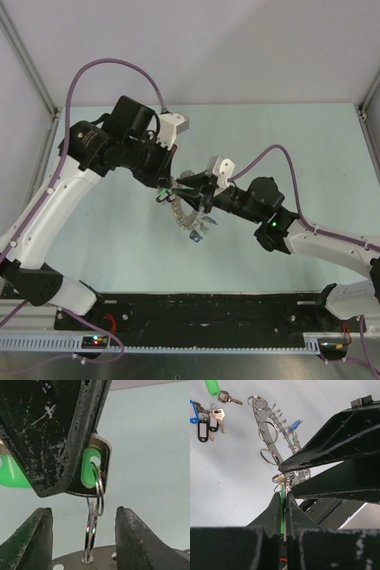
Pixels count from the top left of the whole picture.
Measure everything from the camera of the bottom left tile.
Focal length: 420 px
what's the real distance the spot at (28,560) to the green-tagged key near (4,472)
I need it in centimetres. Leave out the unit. 6.2
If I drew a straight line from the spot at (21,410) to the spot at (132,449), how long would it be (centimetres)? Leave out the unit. 49.8
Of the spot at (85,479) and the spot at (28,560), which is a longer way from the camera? spot at (85,479)
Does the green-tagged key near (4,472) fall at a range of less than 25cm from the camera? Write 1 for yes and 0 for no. 1
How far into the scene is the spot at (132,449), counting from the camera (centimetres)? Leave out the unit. 61.9
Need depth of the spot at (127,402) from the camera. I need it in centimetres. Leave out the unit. 70.7
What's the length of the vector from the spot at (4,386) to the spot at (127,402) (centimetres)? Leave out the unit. 59.6
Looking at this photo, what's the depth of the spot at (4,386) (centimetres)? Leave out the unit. 12.5
